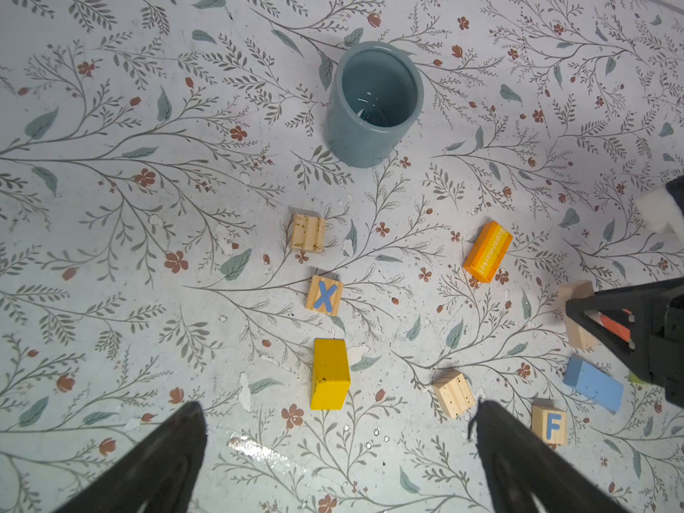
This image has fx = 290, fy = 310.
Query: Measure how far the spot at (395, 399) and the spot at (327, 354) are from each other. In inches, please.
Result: 3.3 inches.
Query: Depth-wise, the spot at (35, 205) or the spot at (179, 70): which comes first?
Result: The spot at (35, 205).
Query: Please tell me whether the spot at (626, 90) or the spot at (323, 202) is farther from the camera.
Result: The spot at (626, 90).
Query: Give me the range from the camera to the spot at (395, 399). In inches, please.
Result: 11.1 inches.
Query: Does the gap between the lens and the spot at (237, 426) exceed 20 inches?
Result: No.
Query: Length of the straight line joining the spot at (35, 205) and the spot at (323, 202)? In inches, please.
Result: 9.5 inches.
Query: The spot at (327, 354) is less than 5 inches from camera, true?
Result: No.
